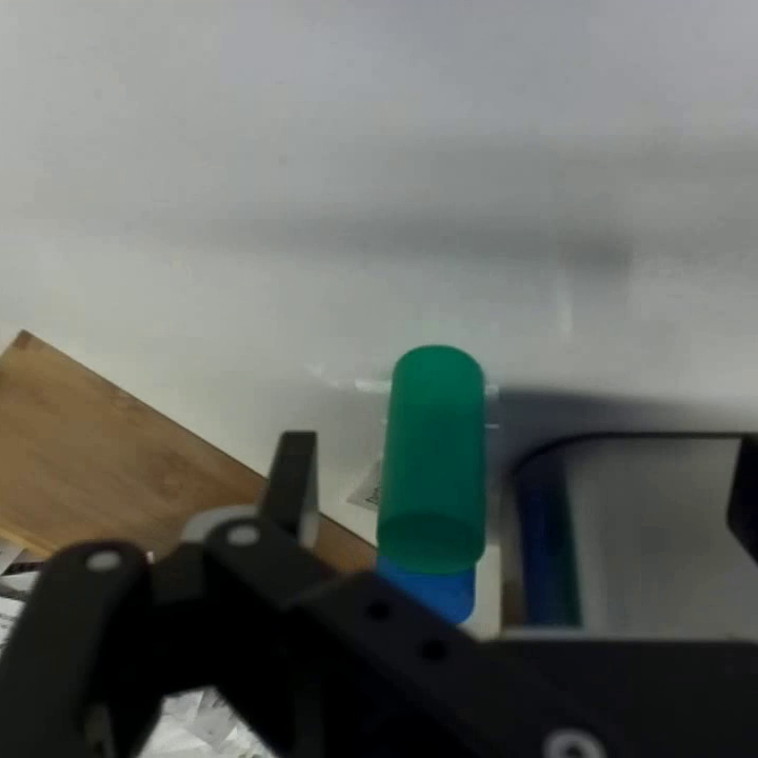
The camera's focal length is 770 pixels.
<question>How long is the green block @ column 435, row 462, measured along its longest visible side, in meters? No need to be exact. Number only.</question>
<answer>0.07</answer>
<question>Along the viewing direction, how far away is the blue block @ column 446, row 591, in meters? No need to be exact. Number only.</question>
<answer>0.22</answer>
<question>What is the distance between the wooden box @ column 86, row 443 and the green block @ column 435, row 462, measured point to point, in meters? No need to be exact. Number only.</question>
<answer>0.11</answer>
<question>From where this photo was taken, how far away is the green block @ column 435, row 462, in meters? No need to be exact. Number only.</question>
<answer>0.21</answer>
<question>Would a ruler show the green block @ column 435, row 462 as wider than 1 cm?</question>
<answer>yes</answer>
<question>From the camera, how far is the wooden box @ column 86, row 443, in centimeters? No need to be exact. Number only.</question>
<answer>24</answer>
